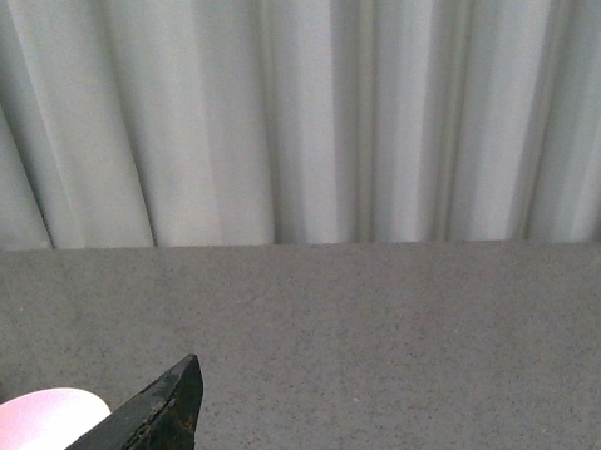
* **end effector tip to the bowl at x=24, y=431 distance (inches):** 17.3
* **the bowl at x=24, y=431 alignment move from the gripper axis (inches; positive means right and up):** (-11.2, -10.4)
